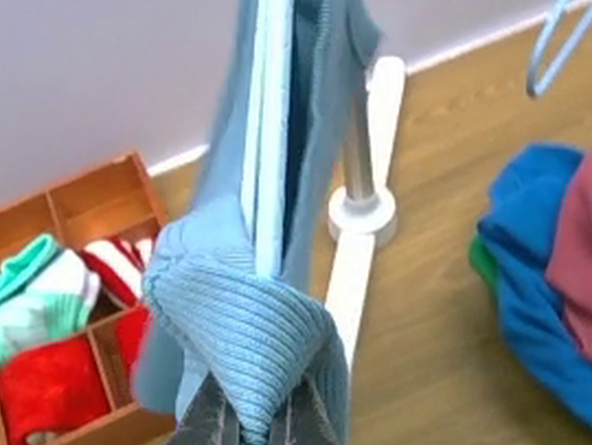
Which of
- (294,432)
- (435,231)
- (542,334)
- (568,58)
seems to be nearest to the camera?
(294,432)

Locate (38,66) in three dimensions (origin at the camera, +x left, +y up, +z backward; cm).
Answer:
(21.4, 12.9, -72.3)

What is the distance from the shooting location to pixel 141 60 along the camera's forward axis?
0.754 metres

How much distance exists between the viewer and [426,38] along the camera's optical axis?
0.852 meters

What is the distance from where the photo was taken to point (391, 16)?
0.818 meters

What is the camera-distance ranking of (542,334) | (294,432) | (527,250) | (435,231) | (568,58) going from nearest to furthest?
(294,432) → (542,334) → (527,250) → (435,231) → (568,58)

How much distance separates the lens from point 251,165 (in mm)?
135

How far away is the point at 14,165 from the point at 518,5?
1.670ft

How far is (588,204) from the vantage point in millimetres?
593

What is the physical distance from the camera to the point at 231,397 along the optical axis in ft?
0.392

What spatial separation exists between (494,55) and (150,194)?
1.194ft

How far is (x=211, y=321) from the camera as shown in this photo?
4.81 inches

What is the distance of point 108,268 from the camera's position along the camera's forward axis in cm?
70.0

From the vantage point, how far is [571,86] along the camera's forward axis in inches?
31.82

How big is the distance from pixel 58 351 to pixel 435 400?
11.38 inches

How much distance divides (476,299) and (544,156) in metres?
0.123

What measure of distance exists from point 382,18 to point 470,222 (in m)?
0.218

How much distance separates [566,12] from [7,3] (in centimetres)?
53.6

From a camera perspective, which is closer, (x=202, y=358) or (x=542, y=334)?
(x=202, y=358)

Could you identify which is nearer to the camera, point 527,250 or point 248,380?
point 248,380

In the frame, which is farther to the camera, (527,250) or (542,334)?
(527,250)

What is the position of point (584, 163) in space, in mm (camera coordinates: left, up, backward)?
(-206, 42, -614)

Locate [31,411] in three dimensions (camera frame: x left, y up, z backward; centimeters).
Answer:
(19.3, -13.8, -62.2)
